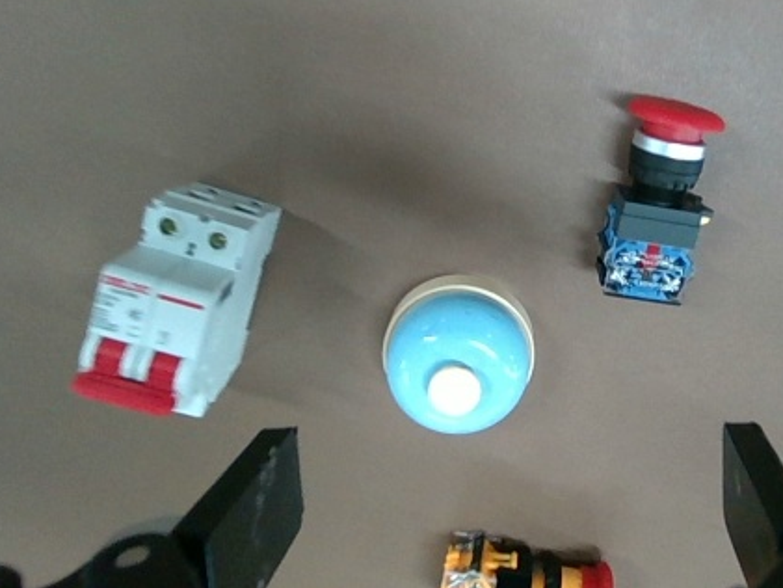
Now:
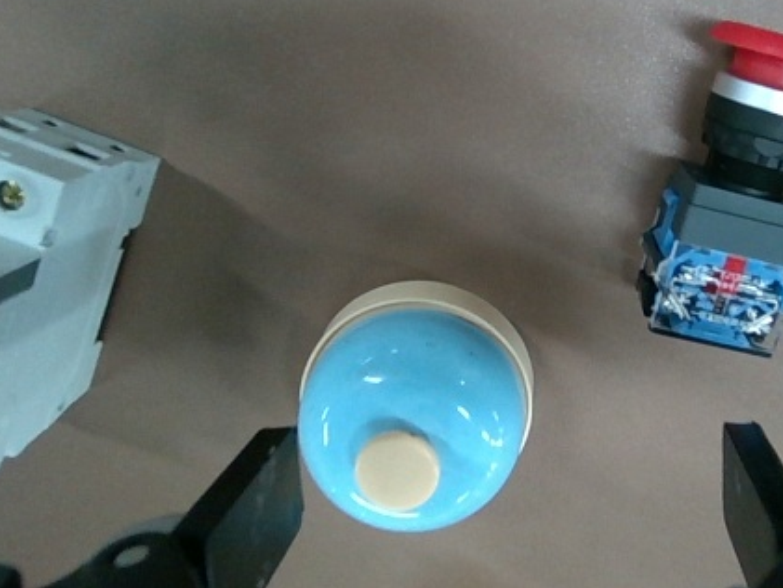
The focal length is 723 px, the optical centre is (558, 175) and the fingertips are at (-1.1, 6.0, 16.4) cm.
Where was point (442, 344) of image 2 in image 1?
[474, 312]
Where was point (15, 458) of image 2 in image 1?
[213, 403]
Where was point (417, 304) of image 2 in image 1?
[454, 289]
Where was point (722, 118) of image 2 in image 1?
[638, 160]
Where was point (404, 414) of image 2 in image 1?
[455, 357]
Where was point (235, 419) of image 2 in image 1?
[336, 375]
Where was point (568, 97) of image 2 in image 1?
[542, 149]
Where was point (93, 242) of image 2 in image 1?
[253, 265]
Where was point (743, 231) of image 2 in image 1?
[656, 228]
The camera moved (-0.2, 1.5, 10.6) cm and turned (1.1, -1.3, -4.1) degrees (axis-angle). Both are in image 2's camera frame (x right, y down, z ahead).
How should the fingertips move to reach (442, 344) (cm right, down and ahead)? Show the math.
Same point in image 1: (474, 312)
Lens distortion: small
With the camera's turn undone = (474, 312) rotated by (-1.1, 1.3, 4.1) degrees = (480, 320)
Shift in x = 480 − 442 = 38 px
Pixels from centre = 480 − 558 = -78 px
Depth = (focal length × move right − pixels from centre × move ahead) / shift = (723 × (-0.2) − (-78) × 10.6) / 38 = (-144.6 − (-826.8)) / 38 = 682.2 / 38 = 18.0 cm
Right of the camera = (x − centre x) × depth / focal length = (442 − 558) × 18.0 / 723 = -2.9 cm
Down from the camera = (y − centre y) × depth / focal length = (344 − 175) × 18.0 / 723 = 4.2 cm
From the fingertips = (right, down, depth) − fingertips = (-2.9, 4.2, 18.0) − (-1.1, 6.0, 16.4) = (-1.8, -1.8, 1.6) cm
Between the fingers? no
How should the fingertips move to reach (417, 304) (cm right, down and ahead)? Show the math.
Same point in image 1: (454, 289)
Lens distortion: small
With the camera's turn undone = (454, 289) rotated by (-1.1, 1.3, 4.1) degrees = (462, 296)
Shift in x = 462 − 417 = 45 px
Pixels from centre = 462 − 558 = -96 px
Depth = (focal length × move right − pixels from centre × move ahead) / shift = (723 × (-0.2) − (-96) × 10.6) / 45 = (-144.6 − (-1017.6)) / 45 = 873 / 45 = 19.4 cm
Right of the camera = (x − centre x) × depth / focal length = (417 − 558) × 19.4 / 723 = -3.8 cm
Down from the camera = (y − centre y) × depth / focal length = (304 − 175) × 19.4 / 723 = 3.5 cm
From the fingertips = (right, down, depth) − fingertips = (-3.8, 3.5, 19.4) − (-1.1, 6.0, 16.4) = (-2.7, -2.5, 3.0) cm
Between the fingers? no
